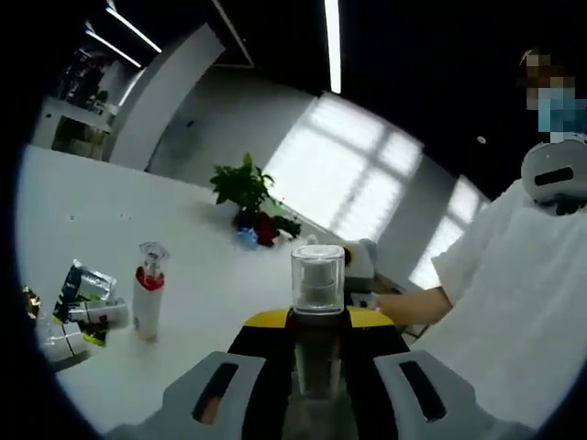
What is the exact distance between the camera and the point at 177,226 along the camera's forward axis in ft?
1.955

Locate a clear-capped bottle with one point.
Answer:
[317,284]

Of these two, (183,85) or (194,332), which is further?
(183,85)

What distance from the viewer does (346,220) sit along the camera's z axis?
2.293 metres

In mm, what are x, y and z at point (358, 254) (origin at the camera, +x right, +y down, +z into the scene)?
(57, 34, 231)

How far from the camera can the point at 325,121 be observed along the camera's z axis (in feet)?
7.455

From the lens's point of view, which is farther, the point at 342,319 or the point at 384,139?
the point at 384,139

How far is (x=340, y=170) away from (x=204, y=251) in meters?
1.986

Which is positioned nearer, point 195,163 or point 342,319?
point 342,319

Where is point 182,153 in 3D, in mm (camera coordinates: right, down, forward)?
(-2019, -1138, 2401)

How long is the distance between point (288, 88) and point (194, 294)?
9.477ft

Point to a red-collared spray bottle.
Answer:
(147, 294)

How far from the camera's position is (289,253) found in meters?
1.168

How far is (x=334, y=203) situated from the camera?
230.0cm

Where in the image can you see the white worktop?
(110,203)

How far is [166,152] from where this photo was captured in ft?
7.884

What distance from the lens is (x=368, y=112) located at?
2.214m

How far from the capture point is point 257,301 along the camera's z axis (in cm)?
51.7

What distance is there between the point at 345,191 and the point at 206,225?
5.816 feet

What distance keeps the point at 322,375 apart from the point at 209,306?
37.3cm
